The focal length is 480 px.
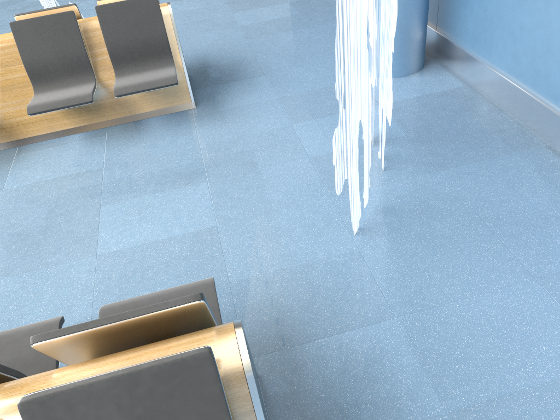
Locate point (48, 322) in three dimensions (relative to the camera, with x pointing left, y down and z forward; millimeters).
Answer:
(962, 468, 2019)

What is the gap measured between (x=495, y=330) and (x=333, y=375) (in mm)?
773

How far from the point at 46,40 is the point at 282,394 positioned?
3.29 m

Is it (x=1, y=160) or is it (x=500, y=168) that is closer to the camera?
(x=500, y=168)

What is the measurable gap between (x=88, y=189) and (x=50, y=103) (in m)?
0.80

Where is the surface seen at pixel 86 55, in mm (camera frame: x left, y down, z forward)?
(1552, -1236, 3881)

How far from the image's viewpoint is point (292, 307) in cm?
244

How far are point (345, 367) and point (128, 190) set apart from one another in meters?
2.01

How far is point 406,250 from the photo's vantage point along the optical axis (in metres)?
2.65

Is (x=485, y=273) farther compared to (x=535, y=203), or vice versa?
(x=535, y=203)

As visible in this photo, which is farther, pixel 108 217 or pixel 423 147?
pixel 423 147

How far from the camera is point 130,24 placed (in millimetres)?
3872

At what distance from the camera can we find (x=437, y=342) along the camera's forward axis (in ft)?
7.22

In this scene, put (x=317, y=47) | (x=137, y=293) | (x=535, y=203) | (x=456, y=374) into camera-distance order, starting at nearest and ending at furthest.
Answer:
(x=456, y=374) → (x=137, y=293) → (x=535, y=203) → (x=317, y=47)

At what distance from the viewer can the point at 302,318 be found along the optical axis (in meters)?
2.38

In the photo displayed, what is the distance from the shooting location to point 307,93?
4.19 metres

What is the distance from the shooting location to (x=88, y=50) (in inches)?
155

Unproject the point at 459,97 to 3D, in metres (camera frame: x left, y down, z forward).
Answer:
(-1.43, -0.89, 3.85)

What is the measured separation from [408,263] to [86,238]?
1954 mm

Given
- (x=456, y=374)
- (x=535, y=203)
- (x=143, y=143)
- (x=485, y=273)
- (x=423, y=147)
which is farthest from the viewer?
(x=143, y=143)

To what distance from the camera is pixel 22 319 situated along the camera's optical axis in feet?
8.49

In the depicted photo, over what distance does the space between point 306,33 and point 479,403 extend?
432 centimetres

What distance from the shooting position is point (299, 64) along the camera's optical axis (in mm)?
4681
